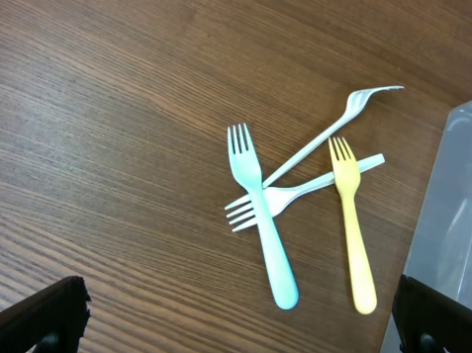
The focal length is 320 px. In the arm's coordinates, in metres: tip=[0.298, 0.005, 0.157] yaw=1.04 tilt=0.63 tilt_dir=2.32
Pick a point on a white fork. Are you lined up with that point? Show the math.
White fork: at (279, 196)
Spot straight below the gripper: (196, 248)
Error right in the image ~ 0.068 m
Error up in the image ~ 0.044 m
Image right, in the arm's axes = (cos(yaw), sin(yaw)) = (cos(1.04), sin(1.04)) = (0.506, 0.862)
Image up, in the arm's axes = (-sin(yaw), cos(yaw)) = (-0.862, 0.506)
Move = error right * image right + error up * image up = 0.068 * (0.506, 0.862) + 0.044 * (-0.862, 0.506) = (-0.004, 0.081) m
Target = tip + move = (0.298, 0.005) + (-0.004, 0.081) = (0.294, 0.086) m
Length of the move = sqrt((-0.004)**2 + 0.081**2) = 0.081 m
Lined up (within 0.02 m)? 0.081 >= 0.02, so no
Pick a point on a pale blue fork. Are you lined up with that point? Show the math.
Pale blue fork: at (242, 156)
Spot straight below the gripper: (196, 248)
Error right in the image ~ 0.036 m
Error up in the image ~ 0.077 m
Image right, in the arm's axes = (cos(yaw), sin(yaw)) = (cos(1.04), sin(1.04)) = (0.506, 0.862)
Image up, in the arm's axes = (-sin(yaw), cos(yaw)) = (-0.862, 0.506)
Move = error right * image right + error up * image up = 0.036 * (0.506, 0.862) + 0.077 * (-0.862, 0.506) = (-0.048, 0.070) m
Target = tip + move = (0.298, 0.005) + (-0.048, 0.070) = (0.250, 0.075) m
Length of the move = sqrt((-0.048)**2 + 0.070**2) = 0.085 m
Lined up (within 0.02 m)? 0.085 >= 0.02, so no
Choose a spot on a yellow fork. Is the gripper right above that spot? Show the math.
Yellow fork: at (343, 159)
Spot straight below the gripper: (196, 248)
Error right in the image ~ 0.130 m
Error up in the image ~ 0.080 m
Image right, in the arm's axes = (cos(yaw), sin(yaw)) = (cos(1.04), sin(1.04)) = (0.506, 0.862)
Image up, in the arm's axes = (-sin(yaw), cos(yaw)) = (-0.862, 0.506)
Move = error right * image right + error up * image up = 0.130 * (0.506, 0.862) + 0.080 * (-0.862, 0.506) = (-0.003, 0.153) m
Target = tip + move = (0.298, 0.005) + (-0.003, 0.153) = (0.295, 0.158) m
Length of the move = sqrt((-0.003)**2 + 0.153**2) = 0.153 m
Lined up (within 0.02 m)? 0.153 >= 0.02, so no
